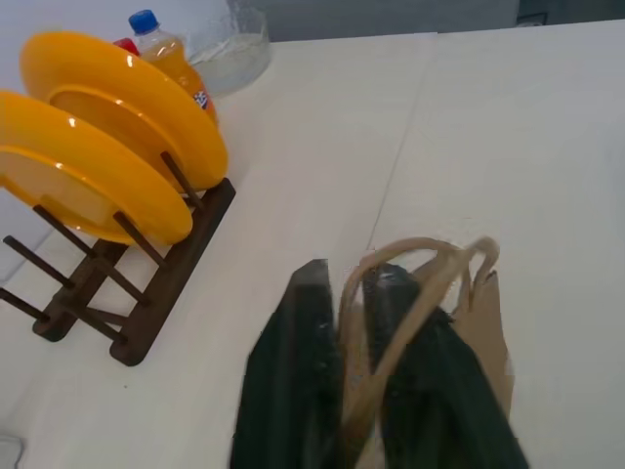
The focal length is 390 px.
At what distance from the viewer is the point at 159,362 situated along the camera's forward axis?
0.33m

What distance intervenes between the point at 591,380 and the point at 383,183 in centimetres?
23.1

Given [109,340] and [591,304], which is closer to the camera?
[591,304]

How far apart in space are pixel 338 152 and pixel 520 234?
20.6 centimetres

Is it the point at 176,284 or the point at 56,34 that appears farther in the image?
the point at 176,284

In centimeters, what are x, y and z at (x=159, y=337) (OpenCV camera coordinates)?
(-13.7, 9.1, 34.2)

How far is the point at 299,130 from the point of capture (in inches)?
18.79

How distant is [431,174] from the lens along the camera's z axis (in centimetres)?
37.7

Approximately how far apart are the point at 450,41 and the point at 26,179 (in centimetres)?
51.1

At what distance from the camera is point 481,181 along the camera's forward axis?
1.164ft

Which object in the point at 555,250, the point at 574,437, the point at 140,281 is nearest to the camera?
the point at 574,437

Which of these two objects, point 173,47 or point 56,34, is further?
point 173,47

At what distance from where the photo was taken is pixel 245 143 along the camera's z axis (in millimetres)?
490

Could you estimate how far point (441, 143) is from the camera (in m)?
0.40

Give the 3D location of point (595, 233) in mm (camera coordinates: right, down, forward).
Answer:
(218, -2, 294)

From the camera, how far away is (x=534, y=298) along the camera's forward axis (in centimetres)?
27.6

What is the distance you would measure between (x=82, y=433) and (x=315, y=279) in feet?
1.06

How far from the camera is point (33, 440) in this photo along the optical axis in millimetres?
309

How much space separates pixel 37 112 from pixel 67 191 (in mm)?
74

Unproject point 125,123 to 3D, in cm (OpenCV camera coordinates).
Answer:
(-15.3, -9.1, 31.1)

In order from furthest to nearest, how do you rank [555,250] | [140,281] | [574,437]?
1. [140,281]
2. [555,250]
3. [574,437]

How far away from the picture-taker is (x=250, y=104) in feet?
1.79

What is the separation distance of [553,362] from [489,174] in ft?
0.58
